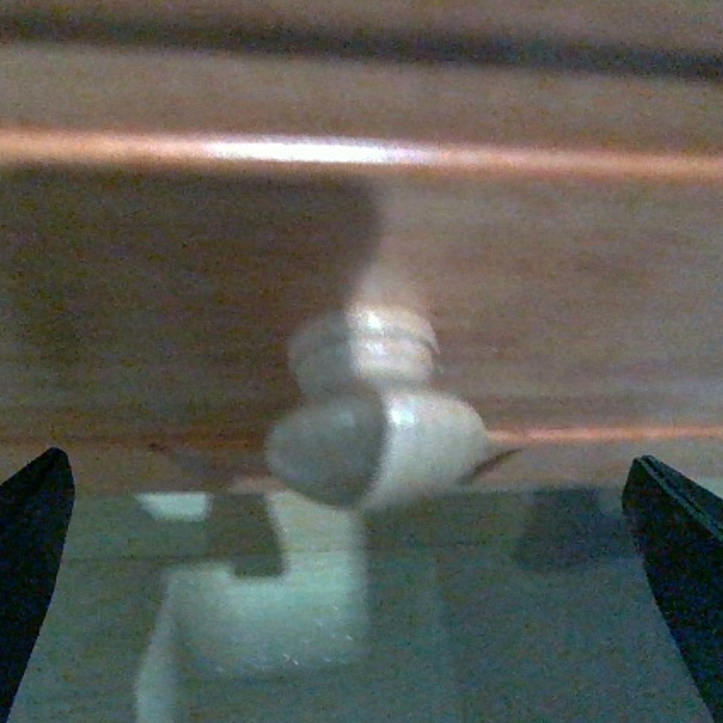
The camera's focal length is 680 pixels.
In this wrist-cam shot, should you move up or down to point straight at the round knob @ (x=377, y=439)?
Up.
